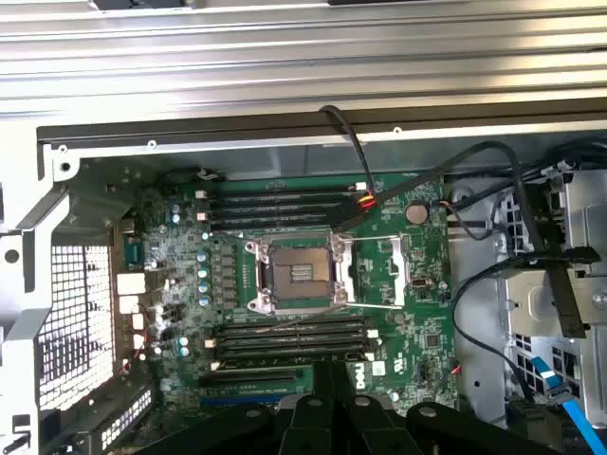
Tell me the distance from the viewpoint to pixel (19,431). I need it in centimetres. 20.1 cm.
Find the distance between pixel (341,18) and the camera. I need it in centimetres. 38.8 cm.
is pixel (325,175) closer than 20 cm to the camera No.
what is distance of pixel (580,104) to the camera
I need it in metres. 0.218 m.
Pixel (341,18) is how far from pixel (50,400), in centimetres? 41.1 cm.
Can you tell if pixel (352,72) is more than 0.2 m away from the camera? Yes.
